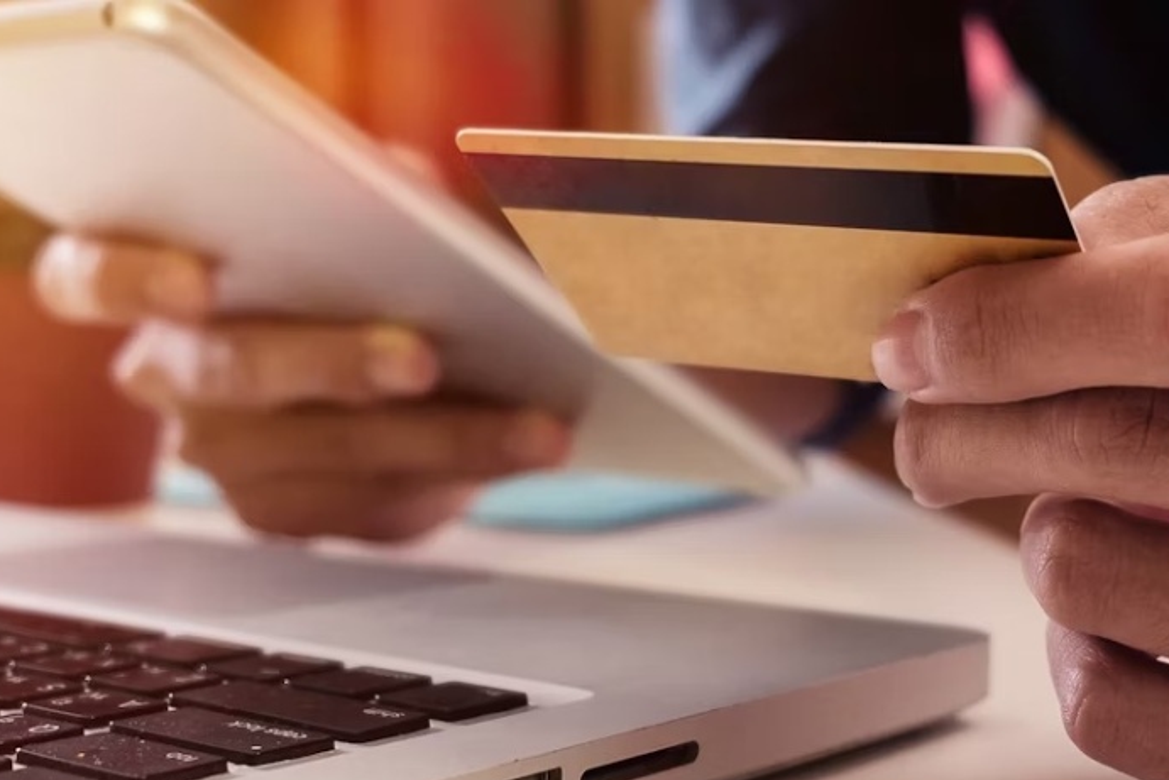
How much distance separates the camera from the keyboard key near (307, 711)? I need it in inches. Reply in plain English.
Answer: About 13.7 inches.
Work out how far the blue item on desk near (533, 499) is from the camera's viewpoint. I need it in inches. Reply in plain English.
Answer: 29.0 inches, roughly.
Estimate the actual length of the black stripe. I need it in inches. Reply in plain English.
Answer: Somewhere around 3.1 inches.
